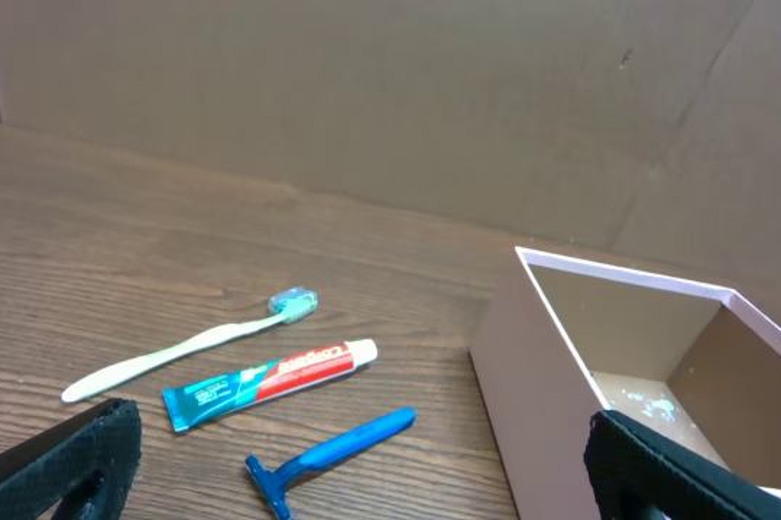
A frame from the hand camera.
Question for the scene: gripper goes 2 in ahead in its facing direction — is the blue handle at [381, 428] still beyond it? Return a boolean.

true

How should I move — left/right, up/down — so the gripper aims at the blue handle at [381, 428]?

right: 0.5 in, down: 5.9 in

